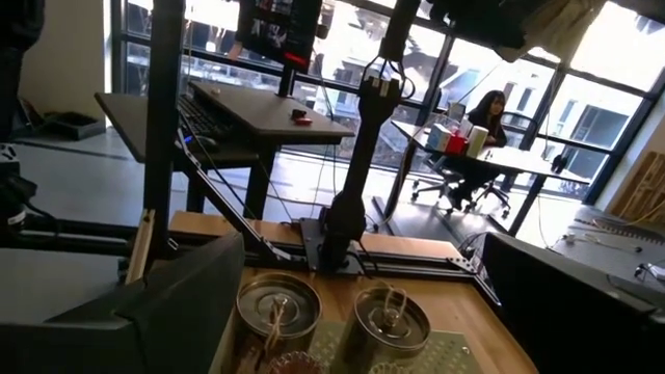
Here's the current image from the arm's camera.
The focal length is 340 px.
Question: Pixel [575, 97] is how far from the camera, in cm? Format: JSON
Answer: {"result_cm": 420.8}

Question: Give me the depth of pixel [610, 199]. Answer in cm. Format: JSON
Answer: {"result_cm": 457.2}

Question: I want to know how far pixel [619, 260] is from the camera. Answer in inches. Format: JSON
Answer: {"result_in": 129.8}

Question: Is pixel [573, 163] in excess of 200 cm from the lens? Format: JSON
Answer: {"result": true}

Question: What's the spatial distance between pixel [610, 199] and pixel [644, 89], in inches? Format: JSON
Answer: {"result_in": 57.6}

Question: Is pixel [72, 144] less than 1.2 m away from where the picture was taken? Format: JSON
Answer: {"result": false}

